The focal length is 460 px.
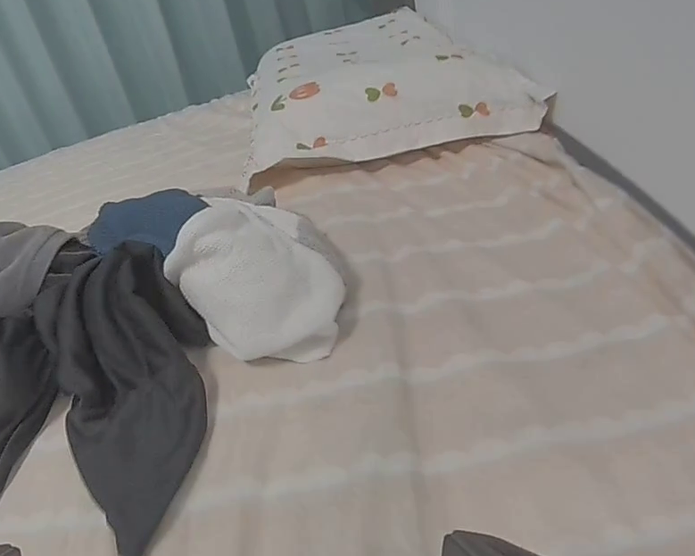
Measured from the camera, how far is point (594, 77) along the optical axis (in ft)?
1.613

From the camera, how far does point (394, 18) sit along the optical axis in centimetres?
101.5

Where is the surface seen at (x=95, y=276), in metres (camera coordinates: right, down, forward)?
(-0.217, -0.004, 0.361)

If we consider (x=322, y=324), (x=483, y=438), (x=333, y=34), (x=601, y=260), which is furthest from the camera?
(x=333, y=34)

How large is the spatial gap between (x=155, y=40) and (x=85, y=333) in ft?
4.326

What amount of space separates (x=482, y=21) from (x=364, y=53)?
0.709 feet

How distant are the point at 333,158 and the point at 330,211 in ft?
0.339

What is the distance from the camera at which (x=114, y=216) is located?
1.489ft

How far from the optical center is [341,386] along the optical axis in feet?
1.145

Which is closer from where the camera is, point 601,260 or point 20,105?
point 601,260

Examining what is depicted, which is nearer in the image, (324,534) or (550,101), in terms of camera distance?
(324,534)

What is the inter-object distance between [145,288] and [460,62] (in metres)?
0.553

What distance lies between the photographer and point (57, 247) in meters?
0.410

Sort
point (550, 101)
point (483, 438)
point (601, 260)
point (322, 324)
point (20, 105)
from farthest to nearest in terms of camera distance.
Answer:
1. point (20, 105)
2. point (550, 101)
3. point (601, 260)
4. point (322, 324)
5. point (483, 438)

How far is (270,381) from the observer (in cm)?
36.1

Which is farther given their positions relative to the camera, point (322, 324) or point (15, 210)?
point (15, 210)

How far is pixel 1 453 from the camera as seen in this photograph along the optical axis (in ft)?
0.977

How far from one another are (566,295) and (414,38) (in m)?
0.635

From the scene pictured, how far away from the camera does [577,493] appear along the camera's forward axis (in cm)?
26.2

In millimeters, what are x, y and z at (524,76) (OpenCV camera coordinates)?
(263, -287, 650)

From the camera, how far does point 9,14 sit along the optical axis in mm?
1136

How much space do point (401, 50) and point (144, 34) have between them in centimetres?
97.4

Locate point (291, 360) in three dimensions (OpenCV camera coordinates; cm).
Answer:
(-4.4, 6.7, 37.2)
